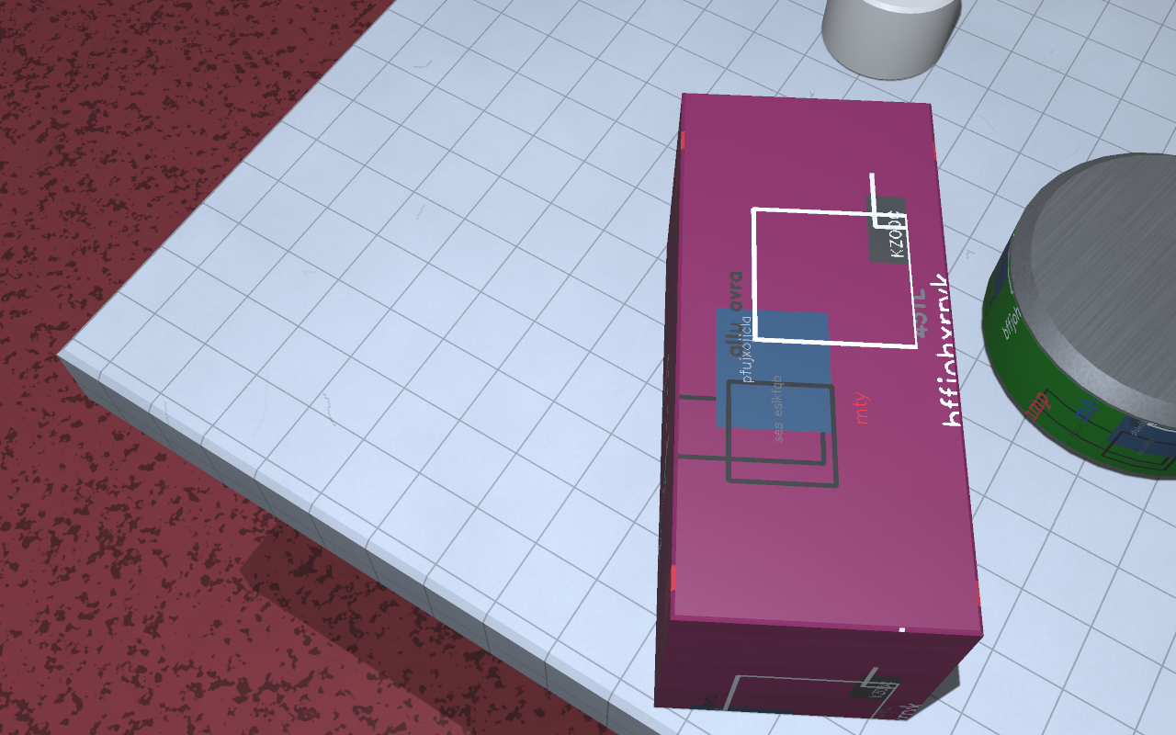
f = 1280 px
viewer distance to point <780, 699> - 294 mm
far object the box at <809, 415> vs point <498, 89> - Point <498, 89>
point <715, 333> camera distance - 278 mm
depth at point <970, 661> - 313 mm
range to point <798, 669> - 272 mm
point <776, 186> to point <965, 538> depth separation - 42 mm
